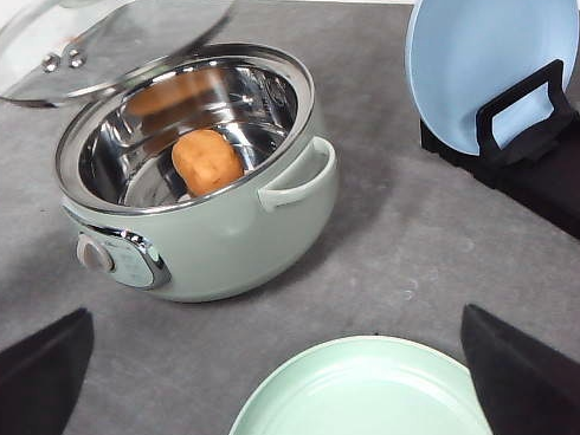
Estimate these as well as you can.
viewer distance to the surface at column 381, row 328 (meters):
0.441
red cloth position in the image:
red cloth not visible
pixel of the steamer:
column 233, row 233
